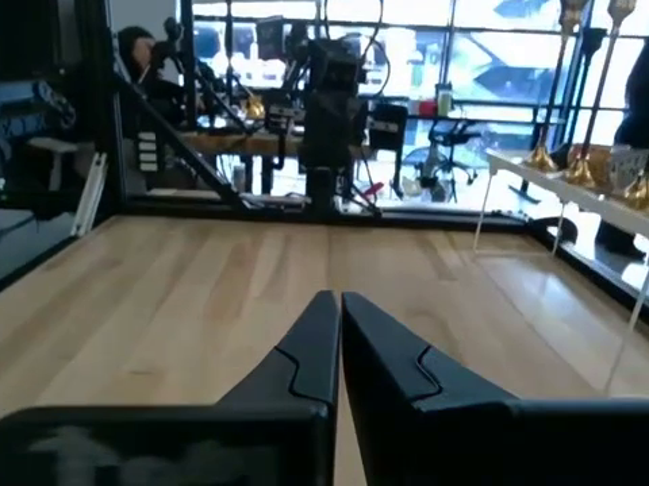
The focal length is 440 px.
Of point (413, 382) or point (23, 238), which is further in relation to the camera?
point (23, 238)

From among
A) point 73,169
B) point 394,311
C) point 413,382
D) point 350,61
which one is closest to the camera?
point 413,382

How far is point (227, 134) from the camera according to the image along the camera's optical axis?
6.171 ft

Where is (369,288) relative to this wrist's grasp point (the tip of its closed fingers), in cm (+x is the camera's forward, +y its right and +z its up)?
(43.4, 4.9, -3.8)

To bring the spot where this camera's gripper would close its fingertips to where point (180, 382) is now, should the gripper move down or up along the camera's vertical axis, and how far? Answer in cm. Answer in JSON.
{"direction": "down", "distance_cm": 9.8}

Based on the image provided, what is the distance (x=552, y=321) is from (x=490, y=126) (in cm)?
360.2

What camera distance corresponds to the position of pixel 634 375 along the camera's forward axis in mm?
406

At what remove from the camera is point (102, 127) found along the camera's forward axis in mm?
699

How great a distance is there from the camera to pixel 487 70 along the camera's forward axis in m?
3.60

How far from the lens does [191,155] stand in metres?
0.73

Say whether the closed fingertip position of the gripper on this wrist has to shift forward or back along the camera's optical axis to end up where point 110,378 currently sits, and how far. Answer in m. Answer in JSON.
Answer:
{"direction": "forward", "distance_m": 0.245}

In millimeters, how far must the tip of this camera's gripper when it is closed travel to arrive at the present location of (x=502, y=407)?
69

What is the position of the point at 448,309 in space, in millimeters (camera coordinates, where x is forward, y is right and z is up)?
(503, 139, -76)

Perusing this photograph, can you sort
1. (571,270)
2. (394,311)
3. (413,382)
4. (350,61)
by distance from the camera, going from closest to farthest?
1. (413,382)
2. (394,311)
3. (350,61)
4. (571,270)

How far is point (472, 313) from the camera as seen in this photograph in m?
0.50

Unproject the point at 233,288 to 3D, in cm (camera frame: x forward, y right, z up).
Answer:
(52.1, -10.9, -5.4)

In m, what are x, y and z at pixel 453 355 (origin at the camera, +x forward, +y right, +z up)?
(0.419, 0.121, -0.106)

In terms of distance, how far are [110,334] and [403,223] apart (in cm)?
51.1

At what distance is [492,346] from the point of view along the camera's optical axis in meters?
0.44

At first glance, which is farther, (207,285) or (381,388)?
(207,285)

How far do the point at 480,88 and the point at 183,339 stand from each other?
12.389 ft

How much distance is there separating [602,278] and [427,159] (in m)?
3.20

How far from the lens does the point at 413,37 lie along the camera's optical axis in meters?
3.46

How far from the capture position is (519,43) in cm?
356.2

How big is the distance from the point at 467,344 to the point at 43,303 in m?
0.45

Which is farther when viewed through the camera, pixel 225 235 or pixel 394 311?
pixel 225 235

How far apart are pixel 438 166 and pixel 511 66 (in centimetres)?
100.6
